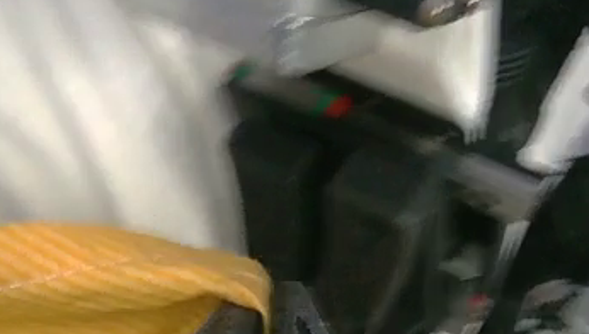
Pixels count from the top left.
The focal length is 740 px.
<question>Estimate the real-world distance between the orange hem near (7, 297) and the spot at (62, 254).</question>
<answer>1.4 centimeters</answer>
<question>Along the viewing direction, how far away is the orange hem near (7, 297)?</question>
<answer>13.9 centimeters</answer>
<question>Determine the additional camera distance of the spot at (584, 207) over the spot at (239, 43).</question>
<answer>37.7 centimeters</answer>
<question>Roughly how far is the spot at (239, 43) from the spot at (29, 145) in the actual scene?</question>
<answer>8.6 centimeters</answer>
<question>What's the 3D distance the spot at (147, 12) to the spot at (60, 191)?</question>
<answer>7.0 centimeters</answer>
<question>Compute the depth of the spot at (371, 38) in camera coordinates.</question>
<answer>14.3 centimeters</answer>
